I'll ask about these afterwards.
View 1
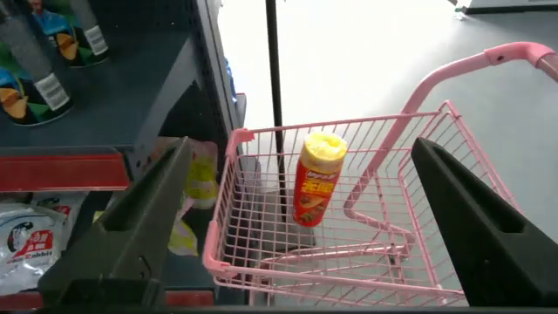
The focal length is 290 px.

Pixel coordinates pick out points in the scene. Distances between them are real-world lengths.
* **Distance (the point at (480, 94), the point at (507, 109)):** 0.17 metres.
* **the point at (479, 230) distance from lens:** 0.08 metres.
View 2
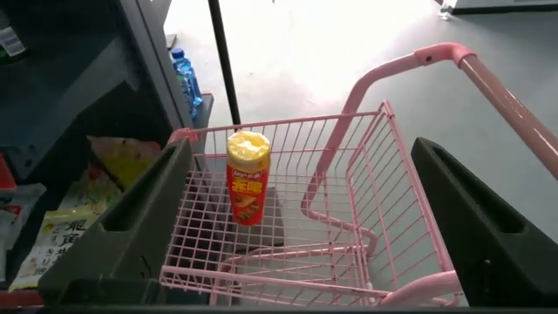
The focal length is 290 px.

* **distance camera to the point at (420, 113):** 1.65 metres.
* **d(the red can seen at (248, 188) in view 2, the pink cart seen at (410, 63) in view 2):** 0.36 metres.
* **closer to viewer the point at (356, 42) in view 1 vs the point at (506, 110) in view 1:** The point at (506, 110) in view 1.
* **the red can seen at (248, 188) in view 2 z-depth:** 0.48 metres.
